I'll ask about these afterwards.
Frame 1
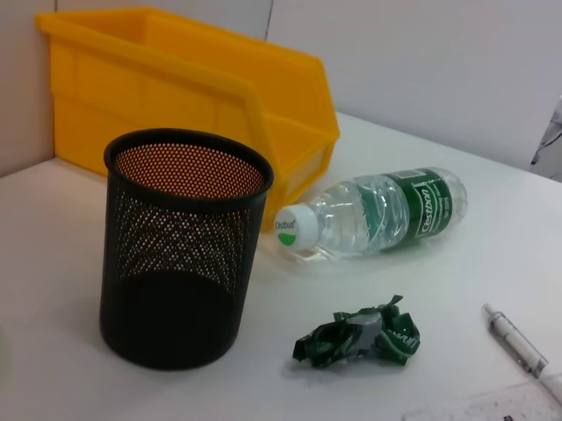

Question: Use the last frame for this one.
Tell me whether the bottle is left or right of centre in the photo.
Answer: right

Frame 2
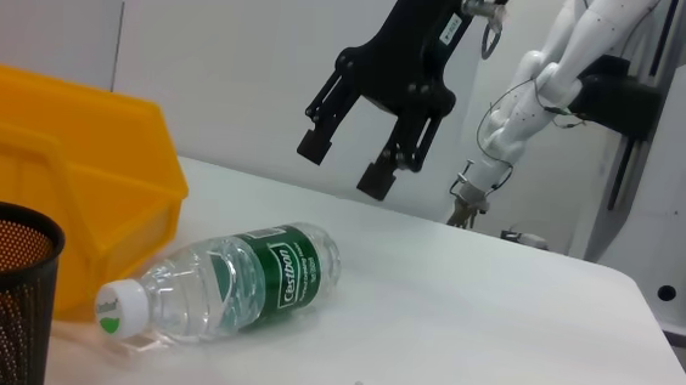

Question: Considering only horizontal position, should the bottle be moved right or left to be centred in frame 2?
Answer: right

